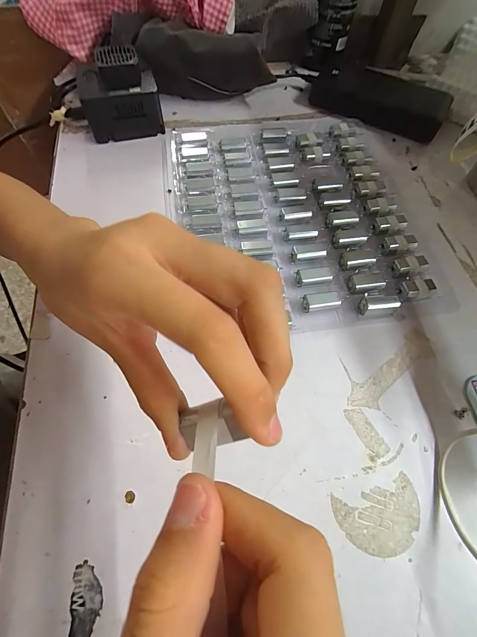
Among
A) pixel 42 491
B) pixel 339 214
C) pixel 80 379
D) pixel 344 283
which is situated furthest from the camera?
pixel 339 214

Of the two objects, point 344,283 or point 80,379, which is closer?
point 80,379

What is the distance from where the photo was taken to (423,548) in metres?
0.175

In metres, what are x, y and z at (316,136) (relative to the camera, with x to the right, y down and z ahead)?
(0.086, -0.201, 0.323)

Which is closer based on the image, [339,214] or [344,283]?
[344,283]

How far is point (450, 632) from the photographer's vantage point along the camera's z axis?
0.521 feet

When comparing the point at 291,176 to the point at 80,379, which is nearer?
the point at 80,379

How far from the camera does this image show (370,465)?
0.637 feet

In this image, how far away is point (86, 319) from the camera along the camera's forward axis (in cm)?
11.5

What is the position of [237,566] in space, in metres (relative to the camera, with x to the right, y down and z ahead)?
(0.000, 0.065, 0.076)

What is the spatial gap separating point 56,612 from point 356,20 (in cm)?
62.8

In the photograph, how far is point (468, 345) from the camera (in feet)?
0.748

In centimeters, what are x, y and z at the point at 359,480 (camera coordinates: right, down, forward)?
(7.9, 10.5, 19.0)

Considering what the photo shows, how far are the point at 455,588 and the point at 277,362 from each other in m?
0.192

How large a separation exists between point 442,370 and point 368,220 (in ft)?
0.479

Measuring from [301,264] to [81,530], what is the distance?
0.788 feet

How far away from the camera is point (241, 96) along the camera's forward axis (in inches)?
14.45

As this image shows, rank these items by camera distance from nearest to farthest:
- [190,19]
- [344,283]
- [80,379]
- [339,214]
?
[80,379] < [344,283] < [339,214] < [190,19]

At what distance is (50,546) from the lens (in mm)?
170

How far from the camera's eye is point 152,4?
1.085ft

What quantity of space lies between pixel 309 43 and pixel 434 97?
0.572 feet

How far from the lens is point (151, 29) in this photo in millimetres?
314

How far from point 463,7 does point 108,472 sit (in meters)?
0.698
